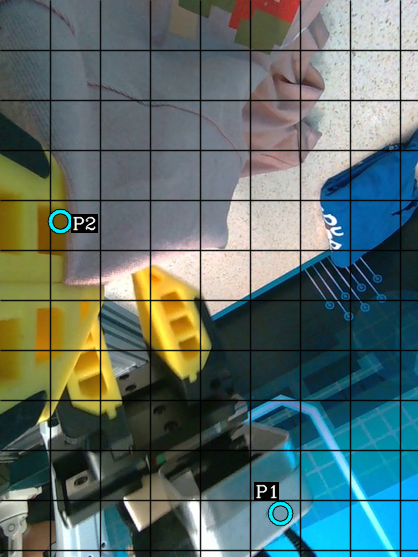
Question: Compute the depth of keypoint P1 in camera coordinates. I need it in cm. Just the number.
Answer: 11

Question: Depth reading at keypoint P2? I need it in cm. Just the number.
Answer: 7

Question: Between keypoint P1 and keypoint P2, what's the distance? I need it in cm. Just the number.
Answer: 11

